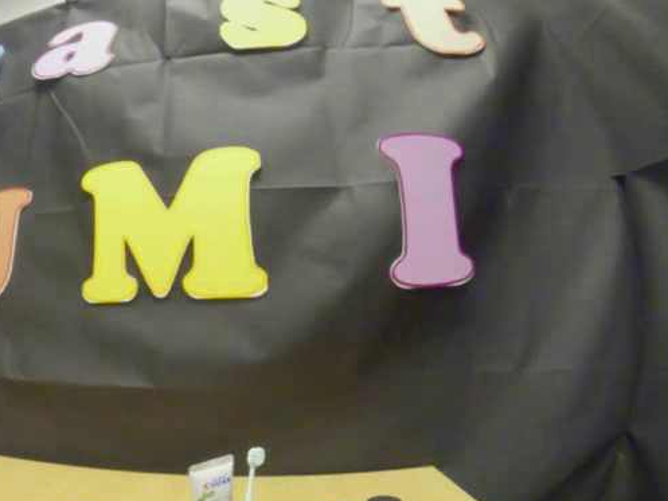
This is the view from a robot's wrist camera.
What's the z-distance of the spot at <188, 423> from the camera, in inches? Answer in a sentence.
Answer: The spot at <188, 423> sits 25.9 inches from the camera.
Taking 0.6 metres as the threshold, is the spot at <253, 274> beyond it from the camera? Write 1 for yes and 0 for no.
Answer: 1
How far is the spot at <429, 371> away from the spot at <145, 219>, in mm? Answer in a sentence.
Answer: From the spot at <429, 371> to the spot at <145, 219> it is 595 millimetres.
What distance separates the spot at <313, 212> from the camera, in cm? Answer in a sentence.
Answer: The range from the camera to the spot at <313, 212> is 75.8 centimetres.
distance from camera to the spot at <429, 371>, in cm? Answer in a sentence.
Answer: The range from the camera to the spot at <429, 371> is 70.0 centimetres.
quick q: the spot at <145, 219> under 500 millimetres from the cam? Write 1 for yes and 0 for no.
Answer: 0
